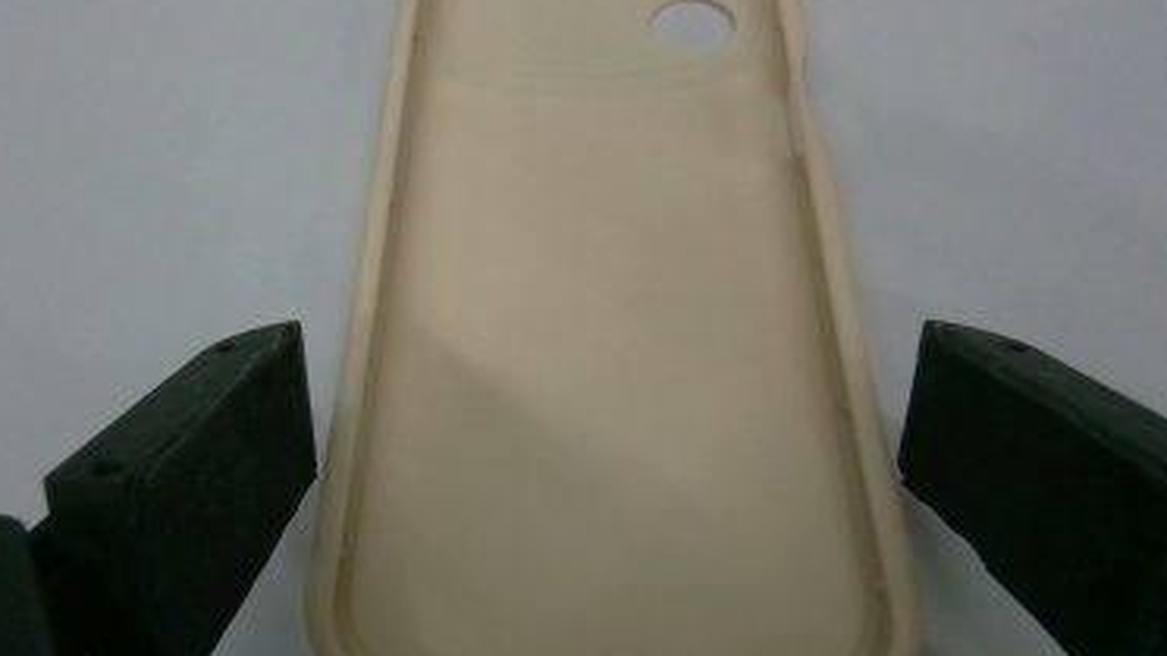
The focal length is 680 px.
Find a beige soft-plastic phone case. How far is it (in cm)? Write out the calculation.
Position in the image: (613, 343)
Opposite edges: (352, 307), (857, 307)
Apparent size = 857 - 352 = 505 px
Actual size ≈ 10.0 cm
Depth = focal length * actual size / apparent size = 680 * 10.0 / 505 = 13.5 cm
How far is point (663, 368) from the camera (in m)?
0.13
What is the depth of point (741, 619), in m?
0.10
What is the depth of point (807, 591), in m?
0.10
